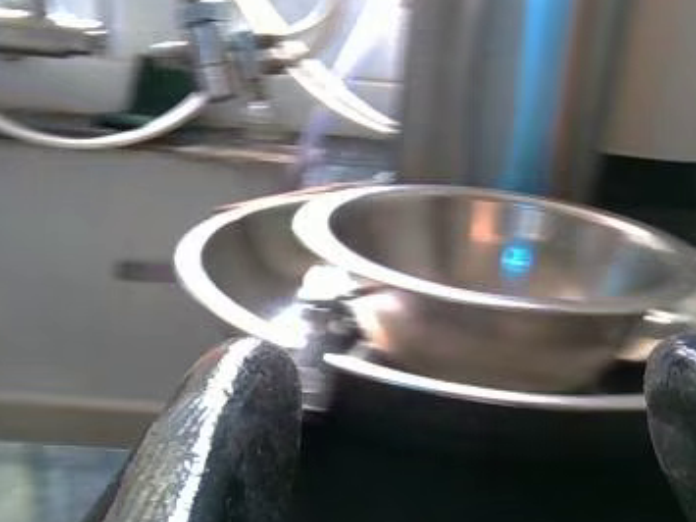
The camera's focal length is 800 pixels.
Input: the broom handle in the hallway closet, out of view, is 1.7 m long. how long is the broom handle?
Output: 1.7 m long
Input: Compute the depth of the point at x=498, y=267 in camera coordinates. Say it as you would aloud.
Output: twenty-six centimetres
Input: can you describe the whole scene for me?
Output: a shiny bowl sits inside or on top of a wider, dark-bodied round container with a bright rim, and two dark gripper fingers reach in from the bottom. behind them there's a tall shiny cylinder with a blue streak on it, plus some white tubing or cables near a pale wall. the shot is a bit blurry.
Input: Depth reading at the spot at x=20, y=385? Say it as you would aloud.
Output: sixty-five centimetres
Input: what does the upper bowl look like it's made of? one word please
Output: metal
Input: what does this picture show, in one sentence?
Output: a blurry close-up of a gripper's dark fingers in front of a shiny bowl resting in a larger round container.
Input: Which is closer to where the photo was taken from, the spot at x=351, y=438 or the spot at x=410, y=71?
Output: the spot at x=351, y=438
